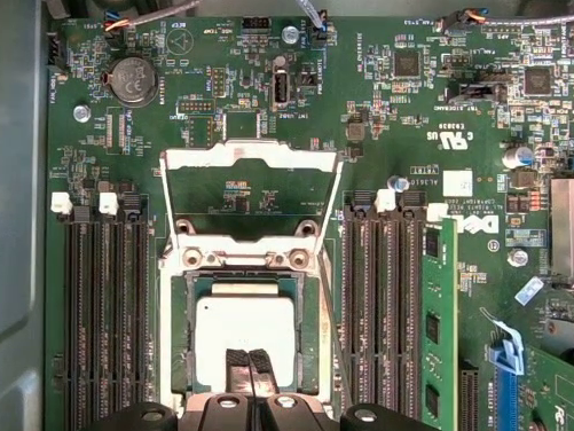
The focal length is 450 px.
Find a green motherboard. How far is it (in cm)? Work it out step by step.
Position in the image: (449, 131)
Opposite edges: (46, 227), (550, 235)
Span in the image = sqrt((550 - 46)^2 + (235 - 227)^2) = 504 px
Real span: about 22.5 cm
Depth = focal length * real span / span in the image = 450 * 22.5 / 504 = 20.1 cm
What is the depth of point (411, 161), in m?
0.202
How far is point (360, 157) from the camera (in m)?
0.202
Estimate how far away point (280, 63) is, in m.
0.192
